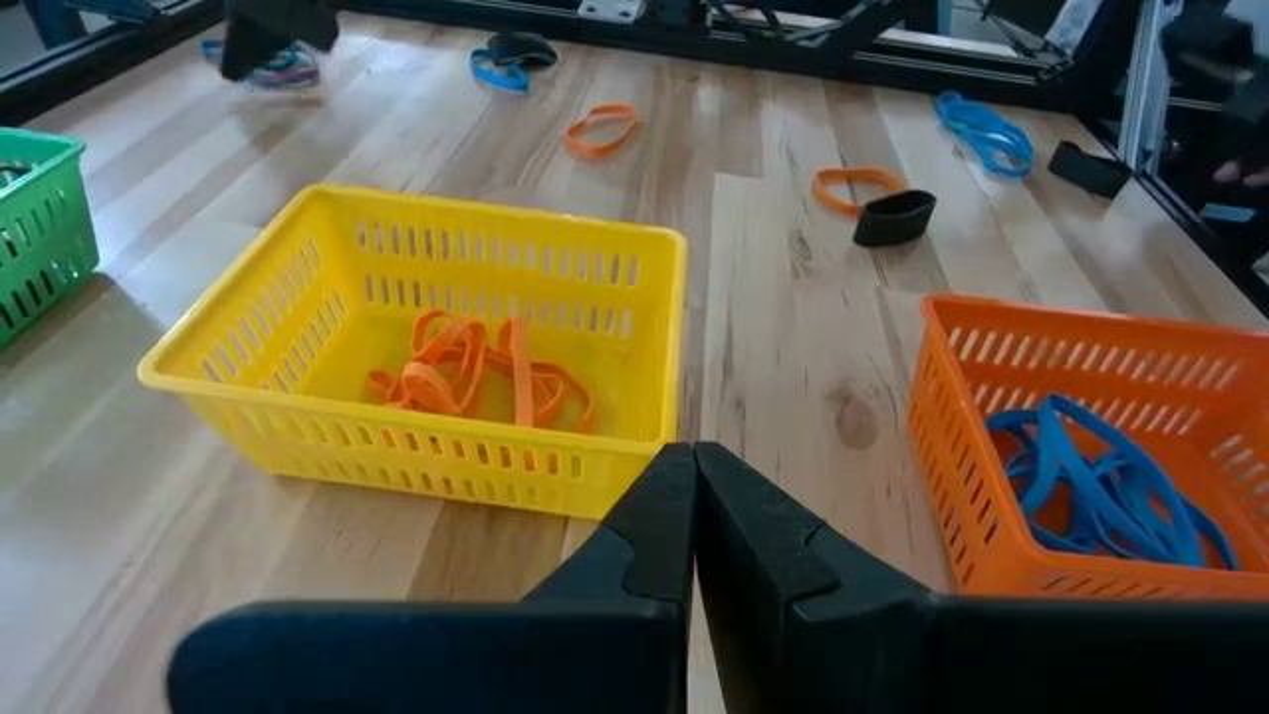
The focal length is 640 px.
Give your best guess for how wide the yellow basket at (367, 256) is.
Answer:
15.0 cm
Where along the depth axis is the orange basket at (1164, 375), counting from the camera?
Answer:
25.4 cm
